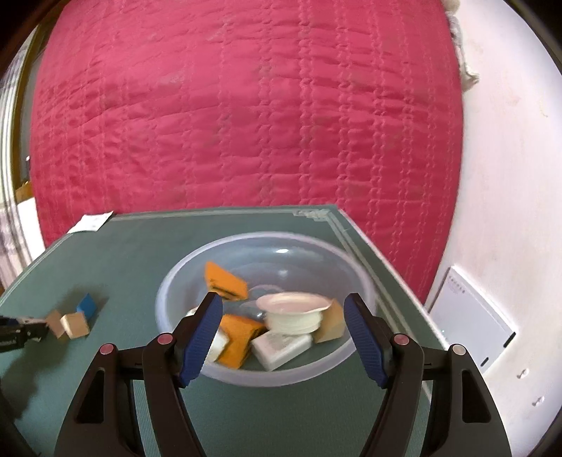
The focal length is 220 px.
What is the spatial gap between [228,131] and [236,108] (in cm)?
6.0

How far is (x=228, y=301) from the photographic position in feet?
0.764

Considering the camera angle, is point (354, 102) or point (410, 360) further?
point (354, 102)

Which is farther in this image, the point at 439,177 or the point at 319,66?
the point at 439,177

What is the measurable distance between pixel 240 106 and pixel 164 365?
20.60 inches

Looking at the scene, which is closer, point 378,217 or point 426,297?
point 378,217

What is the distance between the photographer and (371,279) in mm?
275

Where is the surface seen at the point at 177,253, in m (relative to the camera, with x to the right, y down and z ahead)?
(-0.173, 0.025, 0.329)

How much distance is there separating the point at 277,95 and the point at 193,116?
20.8 cm

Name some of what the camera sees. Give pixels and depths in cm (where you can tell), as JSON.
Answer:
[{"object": "clear plastic bowl", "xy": [197, 263]}, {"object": "white flat box", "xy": [281, 346], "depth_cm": 16.0}, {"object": "white wall", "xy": [508, 176]}, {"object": "white round cup", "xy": [293, 310], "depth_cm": 17.4}]

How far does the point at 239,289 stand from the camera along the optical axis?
0.238 m

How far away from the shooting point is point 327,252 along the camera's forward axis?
0.280m

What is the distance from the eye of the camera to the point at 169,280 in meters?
0.212

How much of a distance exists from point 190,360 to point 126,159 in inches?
24.04

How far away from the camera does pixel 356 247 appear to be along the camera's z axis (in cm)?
35.4

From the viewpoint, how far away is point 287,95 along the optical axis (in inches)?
17.11

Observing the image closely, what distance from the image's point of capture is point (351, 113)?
0.459 meters

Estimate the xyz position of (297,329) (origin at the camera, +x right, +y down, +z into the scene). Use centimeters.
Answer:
(1.3, 7.4, 16.6)
